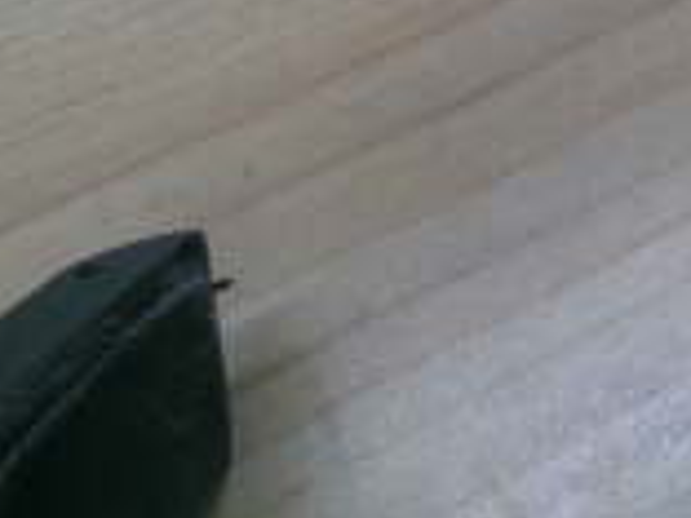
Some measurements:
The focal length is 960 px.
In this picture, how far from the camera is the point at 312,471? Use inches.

Approx. 4.0in.

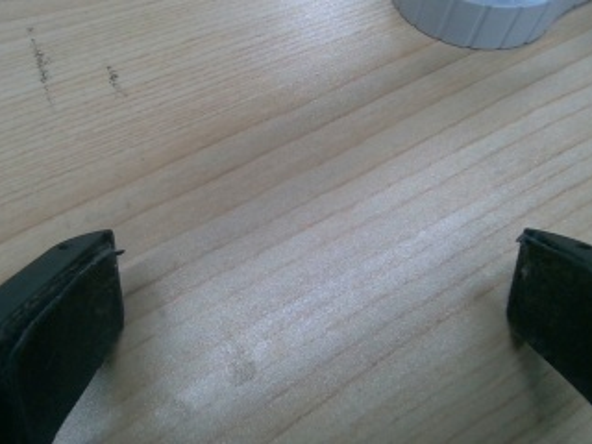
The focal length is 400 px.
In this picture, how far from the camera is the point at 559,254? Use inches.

Approx. 3.0in.

